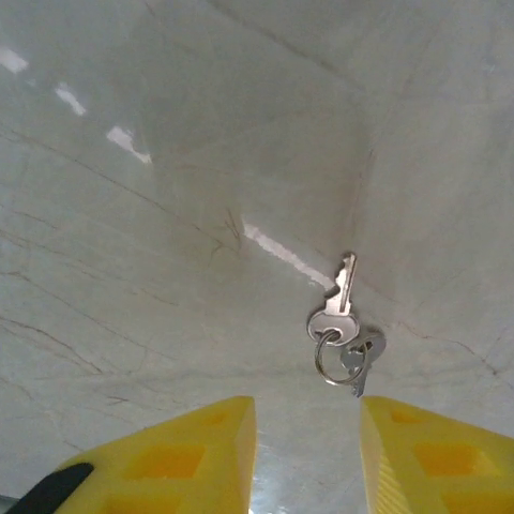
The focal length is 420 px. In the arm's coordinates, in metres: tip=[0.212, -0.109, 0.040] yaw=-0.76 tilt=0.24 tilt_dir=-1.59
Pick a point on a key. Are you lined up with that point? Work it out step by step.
Key: pixel (371, 339)
Going straight down, the gripper lands at: (290, 329)
Error right in the picture ~ 0.022 m
Error up in the picture ~ -0.006 m
Picture right, in the arm's axes = (cos(yaw), sin(yaw)) = (cos(-0.76), sin(-0.76)) = (0.725, -0.689)
Picture up, in the arm's axes = (-sin(yaw), cos(yaw)) = (0.689, 0.725)
Move = error right * picture right + error up * picture up = 0.022 * (0.725, -0.689) + (-0.006) * (0.689, 0.725) = (0.012, -0.020) m
Target = tip + move = (0.212, -0.109) + (0.012, -0.020) = (0.224, -0.129) m
Distance to move = sqrt(0.012**2 + (-0.020)**2) = 0.023 m
Lined up (within 0.02 m)? 0.023 >= 0.02, so no
